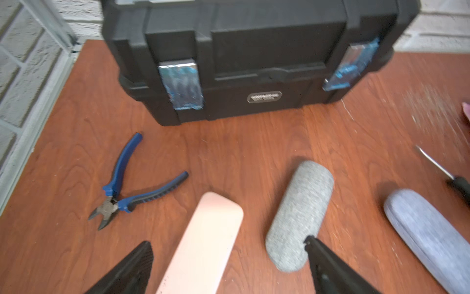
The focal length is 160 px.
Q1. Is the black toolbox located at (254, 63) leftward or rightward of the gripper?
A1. Right

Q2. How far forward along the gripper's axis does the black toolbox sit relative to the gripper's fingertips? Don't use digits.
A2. Nineteen centimetres

